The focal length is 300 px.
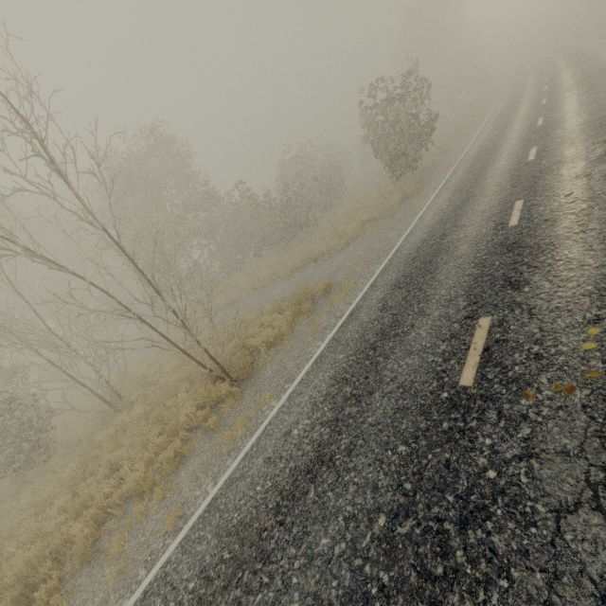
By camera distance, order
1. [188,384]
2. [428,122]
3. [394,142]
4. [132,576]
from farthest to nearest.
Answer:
[394,142]
[428,122]
[188,384]
[132,576]

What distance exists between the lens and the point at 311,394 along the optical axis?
605cm

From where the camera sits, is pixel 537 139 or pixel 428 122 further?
pixel 428 122

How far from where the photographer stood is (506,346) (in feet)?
14.3

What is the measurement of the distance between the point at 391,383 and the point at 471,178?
36.1 feet

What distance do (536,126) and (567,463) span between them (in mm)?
15879

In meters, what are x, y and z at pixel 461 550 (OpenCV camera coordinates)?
(1.43, 2.24, 2.74)

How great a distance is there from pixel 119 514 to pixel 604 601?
7.84 metres

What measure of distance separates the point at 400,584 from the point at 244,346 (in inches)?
348

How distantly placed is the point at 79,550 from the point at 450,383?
7369 mm

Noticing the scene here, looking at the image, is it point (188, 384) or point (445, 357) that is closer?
point (445, 357)

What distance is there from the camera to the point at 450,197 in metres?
11.7

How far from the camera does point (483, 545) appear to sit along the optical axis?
2688 mm

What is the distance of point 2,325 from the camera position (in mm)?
9445

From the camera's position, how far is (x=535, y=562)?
2434 millimetres

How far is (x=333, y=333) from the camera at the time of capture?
7750mm

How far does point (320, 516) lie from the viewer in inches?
147

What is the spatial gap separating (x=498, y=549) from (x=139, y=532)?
6.11 meters

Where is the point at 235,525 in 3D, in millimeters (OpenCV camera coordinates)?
(-978, 3223, 4379)

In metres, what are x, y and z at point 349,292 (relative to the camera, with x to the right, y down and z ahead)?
(1.53, -0.36, 9.89)

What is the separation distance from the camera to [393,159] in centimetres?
1755

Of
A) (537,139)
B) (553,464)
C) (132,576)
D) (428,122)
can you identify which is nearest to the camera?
(553,464)

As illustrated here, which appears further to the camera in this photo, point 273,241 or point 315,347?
point 273,241
